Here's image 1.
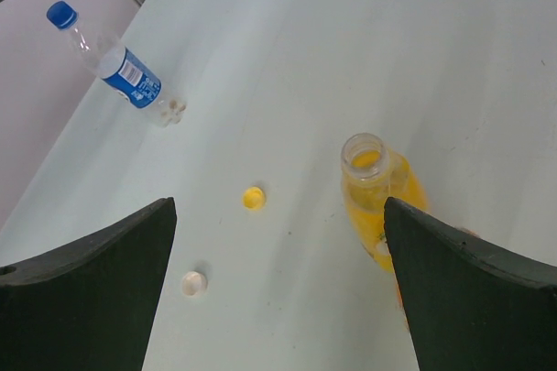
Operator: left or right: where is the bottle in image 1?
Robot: left
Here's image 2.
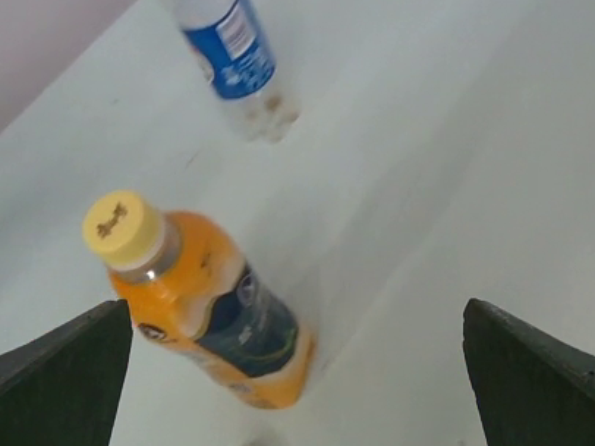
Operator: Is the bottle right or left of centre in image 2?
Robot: left
